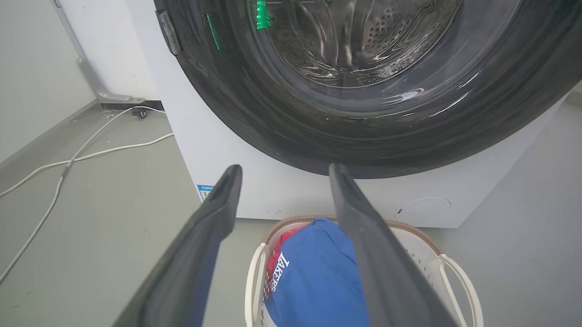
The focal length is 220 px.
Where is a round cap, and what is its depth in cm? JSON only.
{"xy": [425, 209], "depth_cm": 47.9}
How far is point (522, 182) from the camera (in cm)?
66.1
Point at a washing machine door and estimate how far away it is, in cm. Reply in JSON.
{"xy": [281, 132], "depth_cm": 33.2}
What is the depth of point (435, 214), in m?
0.488
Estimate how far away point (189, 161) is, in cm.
42.9
